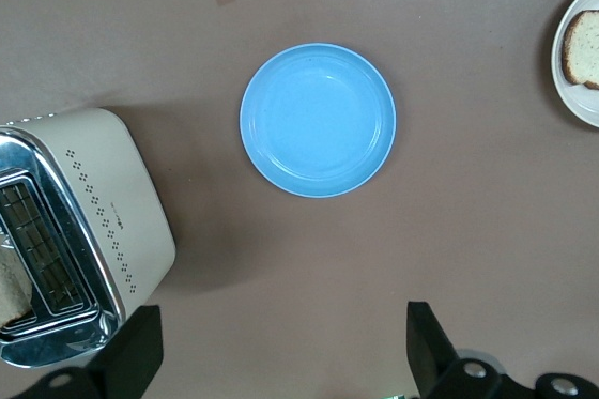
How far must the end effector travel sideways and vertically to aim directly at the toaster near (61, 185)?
9.0 inches to the left, 0.5 inches up
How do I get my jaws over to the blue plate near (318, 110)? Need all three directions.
0.6 inches to the right, 3.4 inches up, 15.1 inches forward
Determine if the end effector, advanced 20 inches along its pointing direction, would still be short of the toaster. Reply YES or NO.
NO
